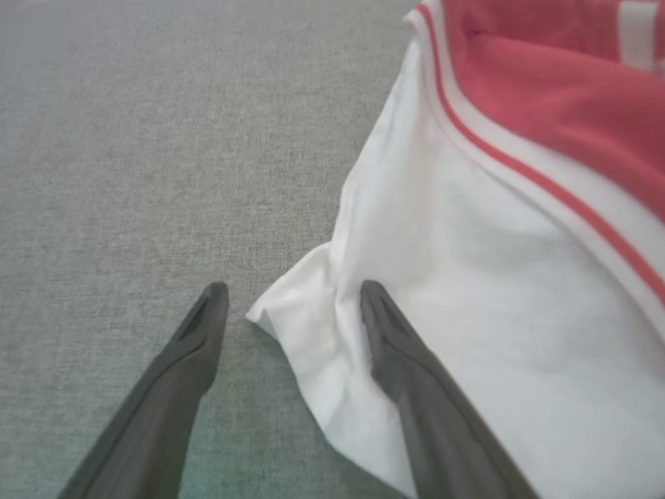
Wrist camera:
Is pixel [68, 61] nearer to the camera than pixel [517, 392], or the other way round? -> It looks like pixel [517, 392] is nearer.
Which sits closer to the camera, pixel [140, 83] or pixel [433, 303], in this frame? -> Pixel [433, 303], it seems.
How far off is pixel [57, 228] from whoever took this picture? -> I'd say 12.0 centimetres.
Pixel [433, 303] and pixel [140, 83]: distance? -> Roughly 17.9 centimetres.
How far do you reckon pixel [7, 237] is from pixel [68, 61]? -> Approximately 13.1 centimetres.
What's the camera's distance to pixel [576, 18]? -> Pixel [576, 18] sits about 10.9 centimetres away.
